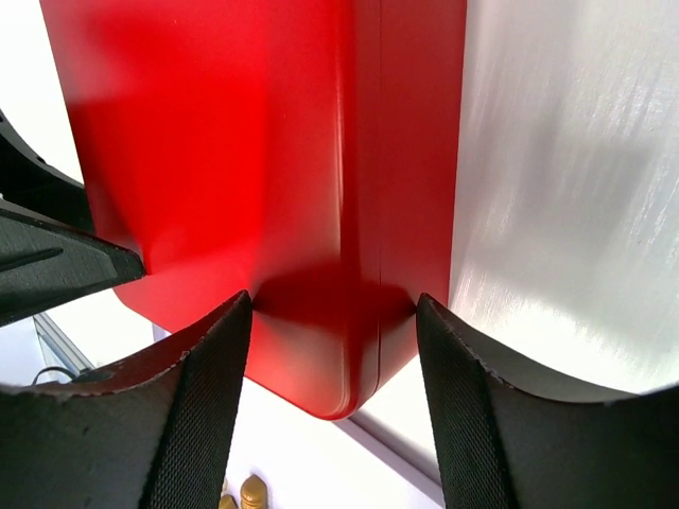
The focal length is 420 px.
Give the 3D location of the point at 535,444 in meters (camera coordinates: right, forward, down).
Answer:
(0.029, 0.061, 0.029)

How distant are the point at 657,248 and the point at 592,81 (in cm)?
5.3

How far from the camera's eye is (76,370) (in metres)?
0.60

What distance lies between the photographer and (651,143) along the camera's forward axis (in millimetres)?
115

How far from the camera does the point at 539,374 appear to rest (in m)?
0.08

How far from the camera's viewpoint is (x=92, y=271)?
0.20 m

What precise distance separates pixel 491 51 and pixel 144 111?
0.421 ft

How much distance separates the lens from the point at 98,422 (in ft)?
0.18

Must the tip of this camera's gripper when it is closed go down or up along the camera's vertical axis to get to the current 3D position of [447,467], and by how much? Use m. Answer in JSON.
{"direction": "down", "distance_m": 0.040}

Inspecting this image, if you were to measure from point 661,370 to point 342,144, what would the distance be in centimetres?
12.2

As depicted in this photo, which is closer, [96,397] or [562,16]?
[96,397]

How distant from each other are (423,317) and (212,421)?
0.239 feet

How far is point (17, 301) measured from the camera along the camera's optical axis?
0.604 feet

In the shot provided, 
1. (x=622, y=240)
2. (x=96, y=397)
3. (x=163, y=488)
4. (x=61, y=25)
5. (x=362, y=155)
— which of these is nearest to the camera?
(x=96, y=397)

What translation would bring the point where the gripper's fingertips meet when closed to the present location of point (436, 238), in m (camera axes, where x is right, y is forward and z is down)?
(0.037, 0.000, -0.024)

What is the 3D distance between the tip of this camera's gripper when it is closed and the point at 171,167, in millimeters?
81

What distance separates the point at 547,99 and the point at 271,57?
85mm

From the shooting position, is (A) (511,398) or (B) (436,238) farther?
(B) (436,238)

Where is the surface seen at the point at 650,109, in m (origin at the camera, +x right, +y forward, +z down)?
(0.086, 0.113, -0.040)

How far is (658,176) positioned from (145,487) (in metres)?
0.15

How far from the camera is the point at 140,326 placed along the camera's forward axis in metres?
0.40

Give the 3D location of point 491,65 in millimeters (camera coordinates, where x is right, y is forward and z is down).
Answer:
(50, 136, -62)

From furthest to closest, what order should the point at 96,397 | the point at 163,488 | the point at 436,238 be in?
1. the point at 436,238
2. the point at 163,488
3. the point at 96,397

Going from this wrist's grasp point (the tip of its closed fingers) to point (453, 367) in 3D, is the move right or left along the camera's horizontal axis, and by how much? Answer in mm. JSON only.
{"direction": "right", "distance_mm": 31}

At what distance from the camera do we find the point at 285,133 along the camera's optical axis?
0.375ft

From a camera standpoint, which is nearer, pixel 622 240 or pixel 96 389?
pixel 96 389

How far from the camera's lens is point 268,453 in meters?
0.30
